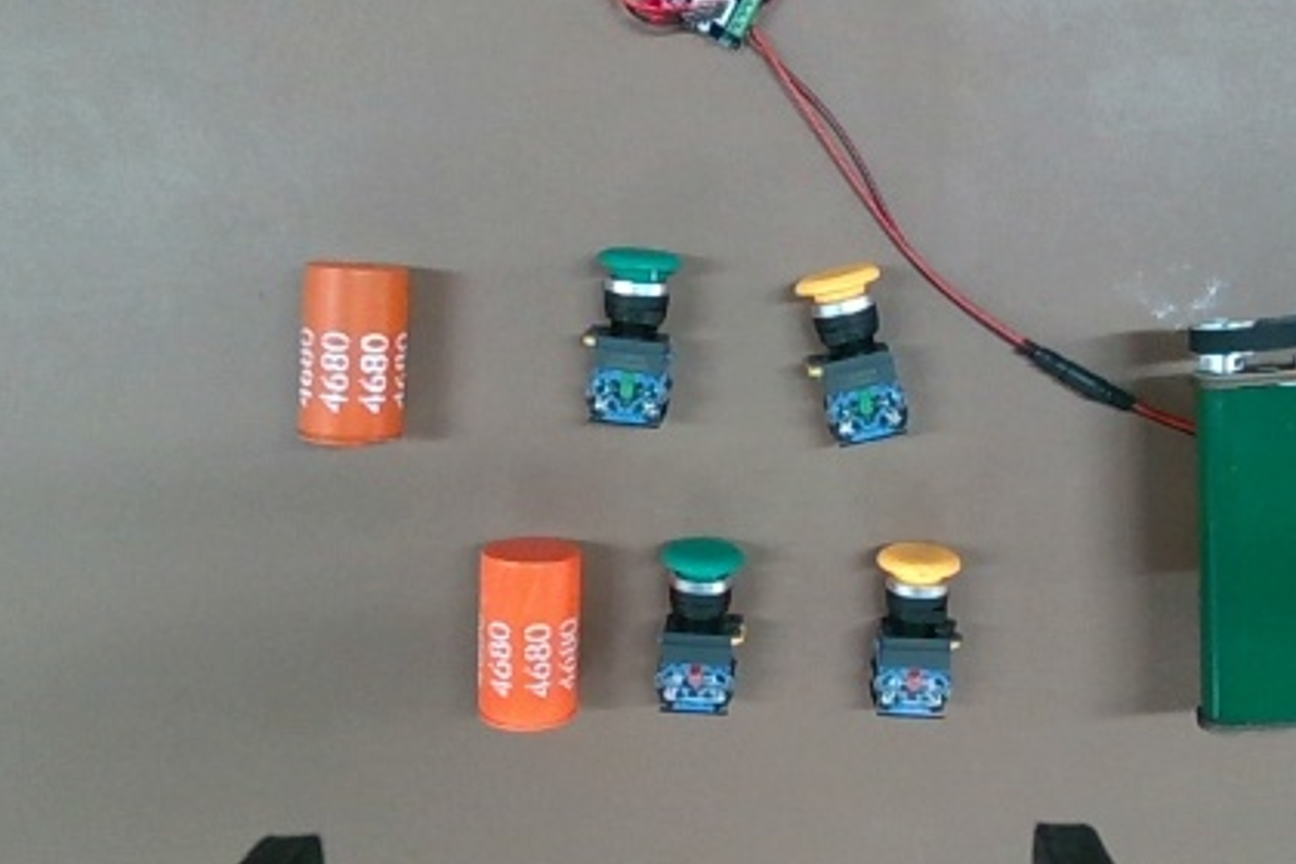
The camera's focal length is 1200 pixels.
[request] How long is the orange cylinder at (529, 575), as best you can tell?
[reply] Roughly 87 mm.
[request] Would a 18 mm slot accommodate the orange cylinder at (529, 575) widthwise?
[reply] No.
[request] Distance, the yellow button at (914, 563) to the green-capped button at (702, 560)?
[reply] Roughly 99 mm.
